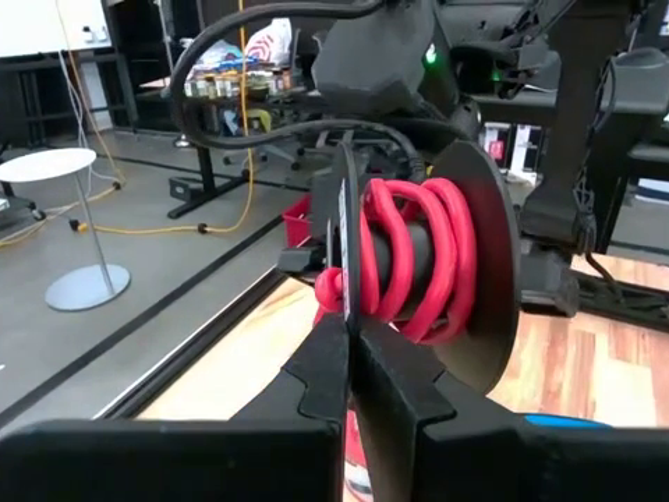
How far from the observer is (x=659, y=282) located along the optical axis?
70.4 centimetres

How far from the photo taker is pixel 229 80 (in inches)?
87.97

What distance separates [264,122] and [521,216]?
123.81 inches

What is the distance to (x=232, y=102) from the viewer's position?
2.26 m

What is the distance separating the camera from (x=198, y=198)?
10.263ft

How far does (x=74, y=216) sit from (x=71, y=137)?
1907mm

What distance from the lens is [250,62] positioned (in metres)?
2.42

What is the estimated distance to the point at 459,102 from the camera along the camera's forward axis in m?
0.29

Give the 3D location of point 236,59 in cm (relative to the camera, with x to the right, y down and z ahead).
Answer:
(-53.6, -103.9, 241.0)

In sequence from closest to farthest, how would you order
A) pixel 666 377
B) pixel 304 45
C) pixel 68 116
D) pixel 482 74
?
pixel 482 74, pixel 666 377, pixel 304 45, pixel 68 116

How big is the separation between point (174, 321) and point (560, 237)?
170.5 cm

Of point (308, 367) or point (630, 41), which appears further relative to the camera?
point (630, 41)

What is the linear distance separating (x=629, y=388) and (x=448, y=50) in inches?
18.17

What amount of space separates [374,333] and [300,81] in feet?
8.39

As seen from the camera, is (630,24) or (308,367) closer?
(308,367)

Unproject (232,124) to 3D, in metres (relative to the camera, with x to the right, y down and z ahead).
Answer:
(-0.849, -1.038, 3.660)

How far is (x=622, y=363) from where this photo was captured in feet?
1.86

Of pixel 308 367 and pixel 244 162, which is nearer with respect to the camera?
pixel 308 367

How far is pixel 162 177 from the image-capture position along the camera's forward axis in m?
3.62

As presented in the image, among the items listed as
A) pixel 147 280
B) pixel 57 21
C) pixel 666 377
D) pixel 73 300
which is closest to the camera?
pixel 666 377

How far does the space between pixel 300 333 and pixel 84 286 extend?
6.433 feet

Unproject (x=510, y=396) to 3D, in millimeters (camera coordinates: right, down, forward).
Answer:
(197, 165, 523)

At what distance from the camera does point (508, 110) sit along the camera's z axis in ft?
3.27
